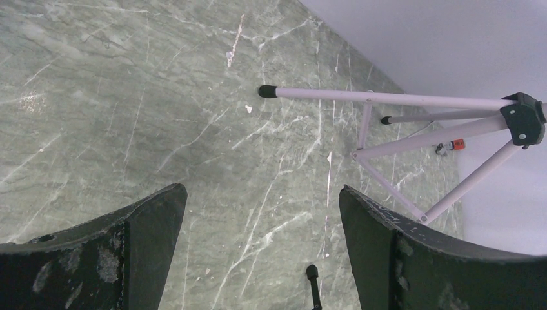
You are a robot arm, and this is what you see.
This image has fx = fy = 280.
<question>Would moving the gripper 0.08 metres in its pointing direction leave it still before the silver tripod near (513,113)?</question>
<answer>yes</answer>
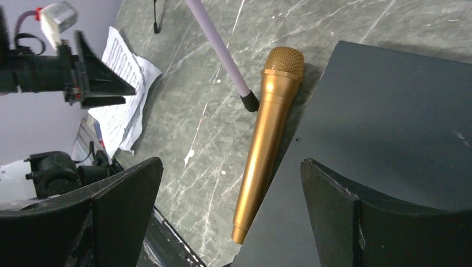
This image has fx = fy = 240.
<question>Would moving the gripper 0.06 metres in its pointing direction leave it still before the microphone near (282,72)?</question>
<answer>yes</answer>
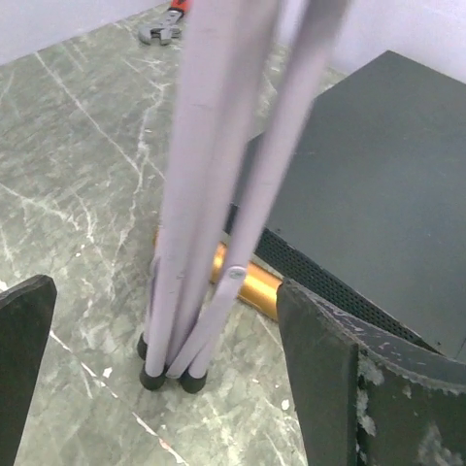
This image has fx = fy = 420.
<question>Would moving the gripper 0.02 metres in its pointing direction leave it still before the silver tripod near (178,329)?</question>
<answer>yes</answer>
